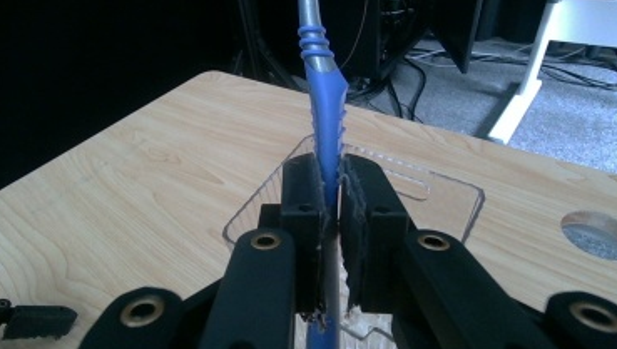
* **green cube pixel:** can't see any green cube
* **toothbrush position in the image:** (325, 111)
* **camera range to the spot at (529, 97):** 143.5 centimetres
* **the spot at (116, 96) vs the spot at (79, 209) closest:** the spot at (79, 209)
